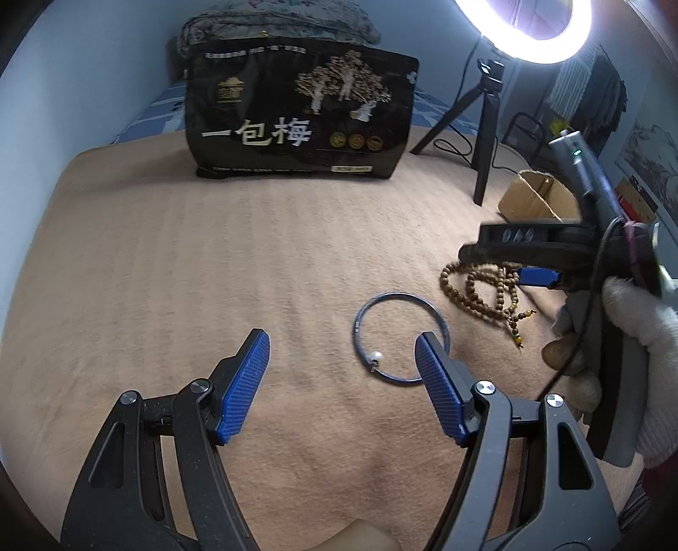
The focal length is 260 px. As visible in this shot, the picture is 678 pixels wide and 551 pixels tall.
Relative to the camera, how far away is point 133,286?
151 mm

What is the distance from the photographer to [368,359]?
0.154m

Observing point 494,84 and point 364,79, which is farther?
point 494,84

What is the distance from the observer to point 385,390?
14.5 cm

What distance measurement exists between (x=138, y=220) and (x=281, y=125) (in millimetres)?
168

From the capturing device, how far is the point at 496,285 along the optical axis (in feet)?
0.703

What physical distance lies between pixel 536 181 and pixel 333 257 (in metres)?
0.347

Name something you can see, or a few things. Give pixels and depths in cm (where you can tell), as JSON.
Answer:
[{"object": "tripod", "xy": [485, 140], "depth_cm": 27.6}, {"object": "wooden bead necklace", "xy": [479, 292]}, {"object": "cardboard box", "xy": [534, 198], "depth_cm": 23.9}, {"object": "ring light", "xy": [521, 25]}, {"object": "thin blue bangle", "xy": [357, 331]}, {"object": "black snack bag", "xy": [296, 114], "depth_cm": 22.3}]

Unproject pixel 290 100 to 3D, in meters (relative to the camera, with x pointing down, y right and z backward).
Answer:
(-0.161, -0.048, -0.212)

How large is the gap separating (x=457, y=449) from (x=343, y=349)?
0.102m

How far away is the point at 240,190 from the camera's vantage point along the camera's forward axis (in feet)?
0.777

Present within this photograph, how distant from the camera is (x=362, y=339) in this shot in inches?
6.47

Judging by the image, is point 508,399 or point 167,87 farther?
point 167,87

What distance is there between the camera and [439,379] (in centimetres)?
8.5

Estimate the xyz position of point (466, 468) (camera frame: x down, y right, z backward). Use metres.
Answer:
(0.051, 0.032, -0.046)

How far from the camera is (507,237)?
0.138 meters

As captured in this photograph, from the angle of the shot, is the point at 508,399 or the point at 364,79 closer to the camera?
the point at 508,399

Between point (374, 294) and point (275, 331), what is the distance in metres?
0.075
